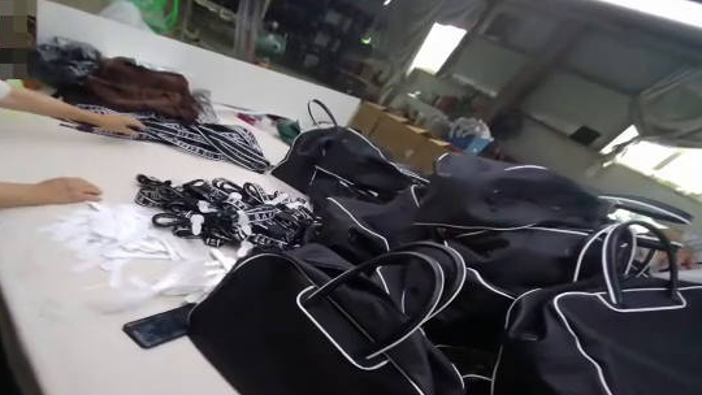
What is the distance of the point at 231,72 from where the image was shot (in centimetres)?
225.5

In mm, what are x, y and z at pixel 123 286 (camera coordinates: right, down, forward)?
(-449, 225, 733)

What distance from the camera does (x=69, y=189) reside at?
95.1 centimetres

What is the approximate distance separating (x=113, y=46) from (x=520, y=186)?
1719 millimetres

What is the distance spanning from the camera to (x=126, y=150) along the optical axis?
1.462m

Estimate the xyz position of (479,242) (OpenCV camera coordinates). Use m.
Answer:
(0.244, 0.121, 0.806)

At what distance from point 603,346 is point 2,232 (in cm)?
110.1

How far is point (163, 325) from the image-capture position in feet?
2.204

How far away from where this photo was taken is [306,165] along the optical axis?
5.238 feet

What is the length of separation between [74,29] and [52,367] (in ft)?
5.506

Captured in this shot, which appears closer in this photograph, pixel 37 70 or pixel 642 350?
pixel 642 350

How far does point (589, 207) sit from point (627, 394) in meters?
0.450

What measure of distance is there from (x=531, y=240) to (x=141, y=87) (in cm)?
149.1

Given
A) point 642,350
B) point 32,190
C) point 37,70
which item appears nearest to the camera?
point 642,350

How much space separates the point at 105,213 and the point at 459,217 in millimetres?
839

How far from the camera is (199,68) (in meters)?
2.121

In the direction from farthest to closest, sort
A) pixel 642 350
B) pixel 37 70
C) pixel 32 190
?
pixel 37 70 → pixel 32 190 → pixel 642 350

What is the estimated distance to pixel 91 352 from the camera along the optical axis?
21.75 inches

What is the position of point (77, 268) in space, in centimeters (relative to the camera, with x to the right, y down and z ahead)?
(-54.4, 18.0, 74.4)

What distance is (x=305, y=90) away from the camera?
2443 millimetres

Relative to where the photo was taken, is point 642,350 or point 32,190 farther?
point 32,190

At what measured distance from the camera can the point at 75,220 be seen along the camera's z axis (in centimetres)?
89.3
